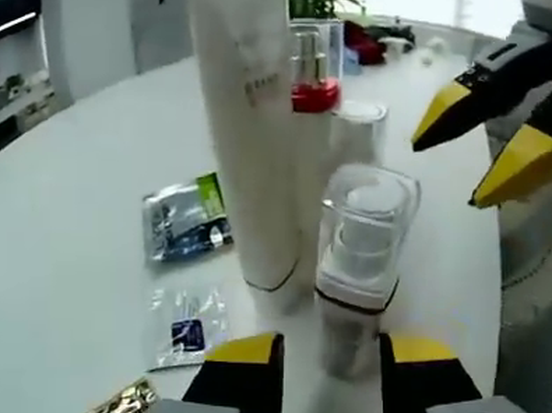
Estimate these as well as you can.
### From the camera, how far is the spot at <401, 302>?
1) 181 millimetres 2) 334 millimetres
1)

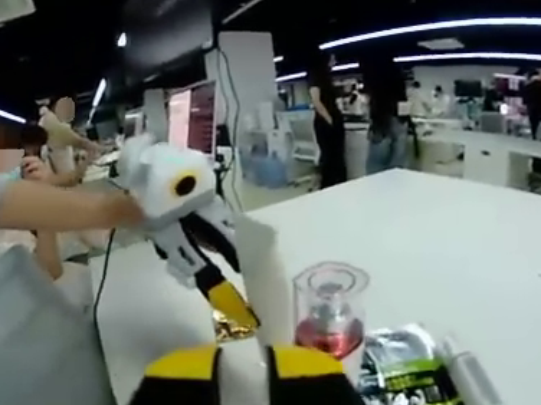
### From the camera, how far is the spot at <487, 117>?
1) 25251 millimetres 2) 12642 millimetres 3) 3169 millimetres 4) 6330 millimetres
3)

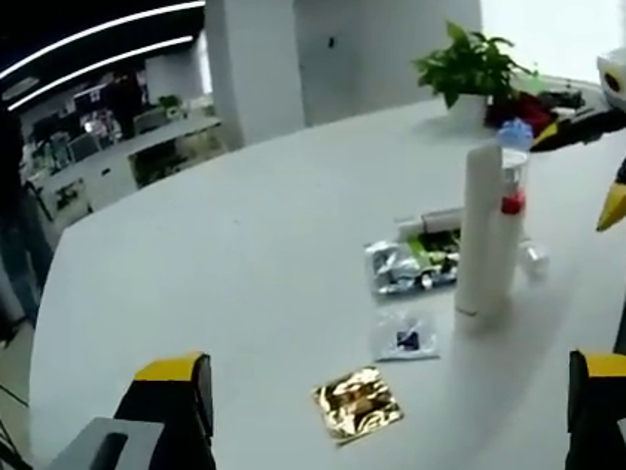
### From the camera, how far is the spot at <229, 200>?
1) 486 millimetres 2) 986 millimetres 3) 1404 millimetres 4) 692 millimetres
4)

